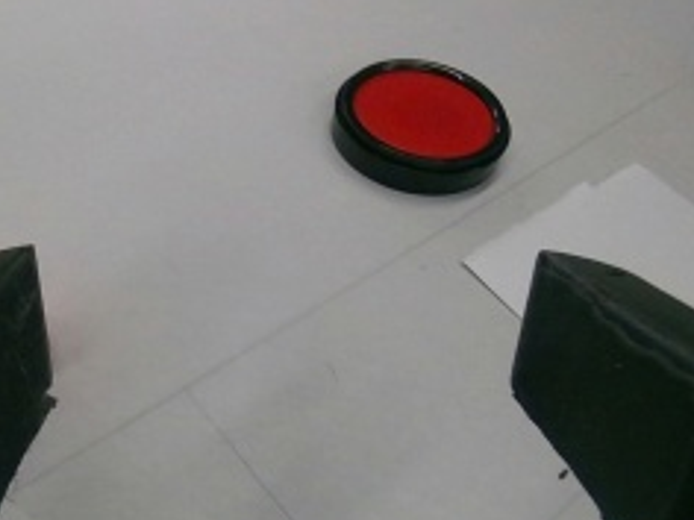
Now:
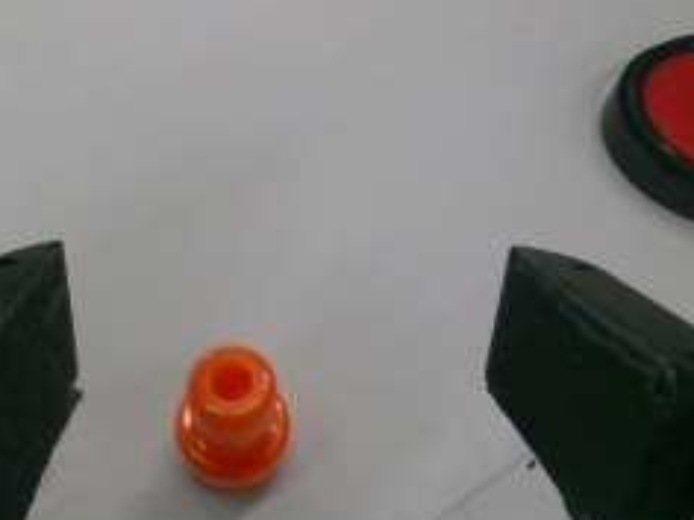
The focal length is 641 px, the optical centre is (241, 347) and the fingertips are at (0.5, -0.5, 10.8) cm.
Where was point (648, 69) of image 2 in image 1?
[357, 85]
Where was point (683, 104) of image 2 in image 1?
[382, 107]
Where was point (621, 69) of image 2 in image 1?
[339, 86]
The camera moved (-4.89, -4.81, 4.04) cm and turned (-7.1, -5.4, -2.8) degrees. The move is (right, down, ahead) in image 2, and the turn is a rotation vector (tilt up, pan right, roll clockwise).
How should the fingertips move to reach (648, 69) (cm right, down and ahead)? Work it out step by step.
Same point in image 1: (357, 85)
Lens distortion: small
Corrected for the turn = (357, 85) rotated by (7.1, 5.4, 2.8) degrees = (446, -13)
Shift in x = 446 − 648 = -202 px
Pixels from centre = 446 − 241 = 205 px
Depth = (focal length × move right − pixels from centre × move ahead) / shift = (641 × (-4.89) − 205 × 4.04) / (-202) = (-3134.49 − 828.2) / (-202) = -3962.69 / (-202) = 19.6 cm
Right of the camera ≈ 12.6 cm
Down from the camera ≈ -8.6 cm
From the fingertips = (right, down, depth) − fingertips = (12.6, -8.6, 19.6) − (0.5, -0.5, 10.8) = (12.1, -8.1, 8.8) cm
Between the fingers? no
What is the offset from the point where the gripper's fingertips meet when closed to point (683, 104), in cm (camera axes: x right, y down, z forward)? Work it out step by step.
Same point in image 1: (382, 107)
Lens distortion: small
Corrected for the turn = (382, 107) rotated by (7.1, 5.4, 2.8) degrees = (472, 13)
Shift in x = 472 − 683 = -211 px
Pixels from centre = 472 − 241 = 231 px
Depth = (focal length × move right − pixels from centre × move ahead) / shift = (641 × (-4.89) − 231 × 4.04) / (-211) = (-3134.49 − 933.24) / (-211) = -4067.73 / (-211) = 19.3 cm
Right of the camera ≈ 13.5 cm
Down from the camera ≈ -7.4 cm
From the fingertips = (right, down, depth) − fingertips = (13.5, -7.4, 19.3) − (0.5, -0.5, 10.8) = (13.0, -6.9, 8.5) cm
Between the fingers? no
